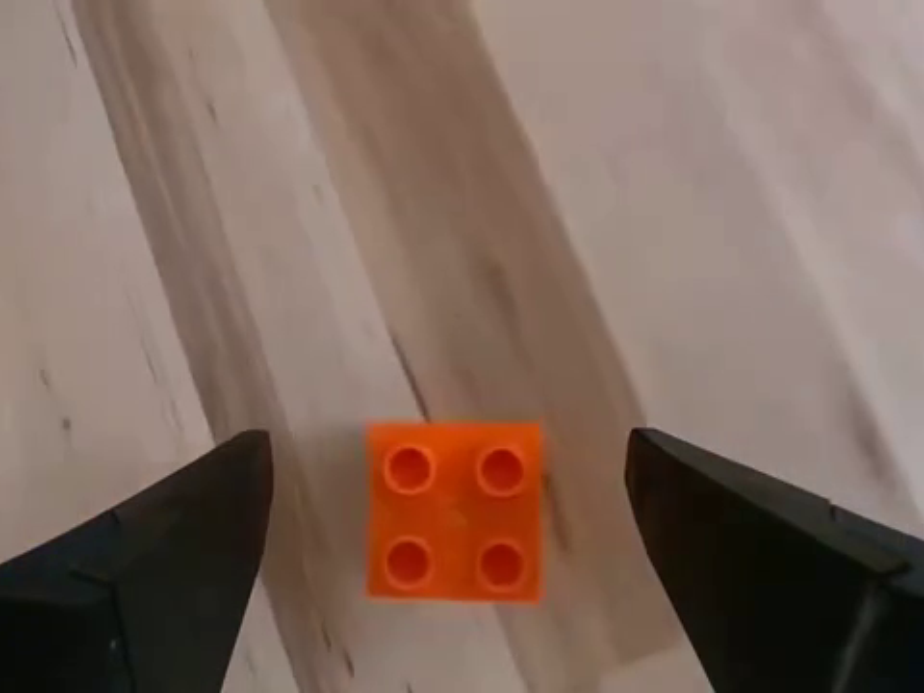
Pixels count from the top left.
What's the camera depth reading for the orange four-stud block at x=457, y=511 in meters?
Approximately 0.109 meters
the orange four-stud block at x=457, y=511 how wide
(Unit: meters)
Approximately 0.030 meters
